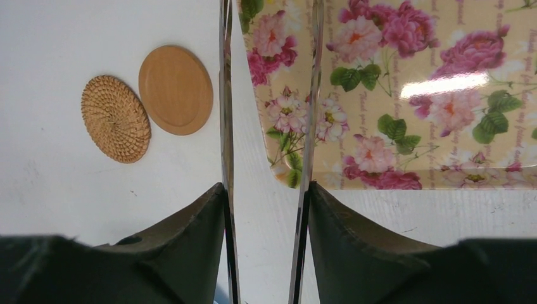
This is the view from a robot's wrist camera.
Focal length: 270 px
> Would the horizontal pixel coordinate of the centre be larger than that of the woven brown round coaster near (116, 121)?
Yes.
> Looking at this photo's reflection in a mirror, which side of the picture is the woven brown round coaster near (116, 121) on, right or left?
Right.
